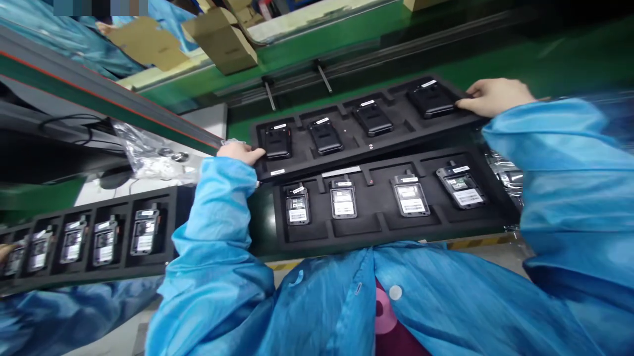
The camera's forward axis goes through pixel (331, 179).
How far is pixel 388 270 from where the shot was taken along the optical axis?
227 millimetres

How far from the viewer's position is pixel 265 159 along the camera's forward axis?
0.35m

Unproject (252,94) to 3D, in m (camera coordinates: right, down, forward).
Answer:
(-0.345, -0.493, 0.676)

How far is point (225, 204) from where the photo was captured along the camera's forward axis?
0.871 ft

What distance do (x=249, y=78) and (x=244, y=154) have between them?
814mm

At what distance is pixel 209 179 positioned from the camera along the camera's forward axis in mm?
265

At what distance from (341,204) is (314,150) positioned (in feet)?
0.58

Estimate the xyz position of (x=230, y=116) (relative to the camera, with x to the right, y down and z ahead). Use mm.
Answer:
(-497, -408, 765)

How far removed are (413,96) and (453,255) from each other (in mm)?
414

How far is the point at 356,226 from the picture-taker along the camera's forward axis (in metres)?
0.35

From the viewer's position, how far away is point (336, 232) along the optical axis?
348mm

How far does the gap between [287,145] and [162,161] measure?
0.51m

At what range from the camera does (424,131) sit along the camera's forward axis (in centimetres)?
29.6

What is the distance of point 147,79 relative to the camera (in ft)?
3.29

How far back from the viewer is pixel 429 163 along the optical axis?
35.7cm

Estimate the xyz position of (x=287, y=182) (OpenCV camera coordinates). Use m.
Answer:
(-0.113, 0.010, 0.399)

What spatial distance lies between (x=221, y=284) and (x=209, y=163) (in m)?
0.23
